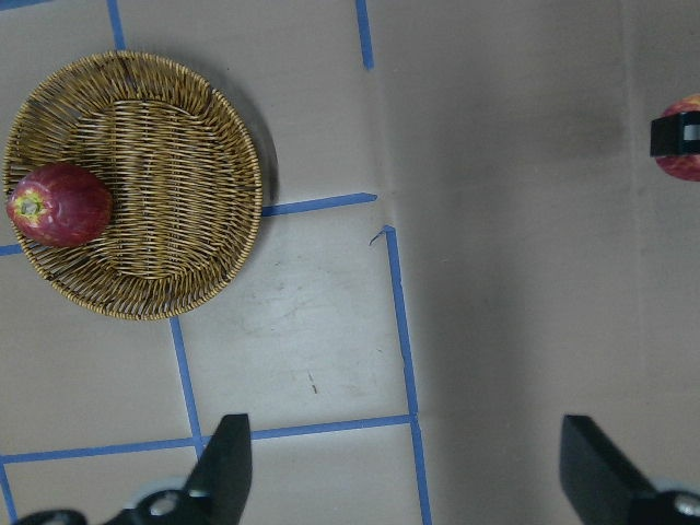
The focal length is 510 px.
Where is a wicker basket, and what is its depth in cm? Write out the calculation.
Location: (127, 115)
Edges: (99, 54), (168, 316)
Span in pixels = √((168 - 99)² + (316 - 54)²) = 271 px
Actual span ≈ 24.8 cm
Depth = focal length · actual span / span in pixels = 510 · 24.8 / 271 = 46.7 cm
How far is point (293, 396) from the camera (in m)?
0.529
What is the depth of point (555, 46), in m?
0.473
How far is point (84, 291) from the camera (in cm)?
49.4
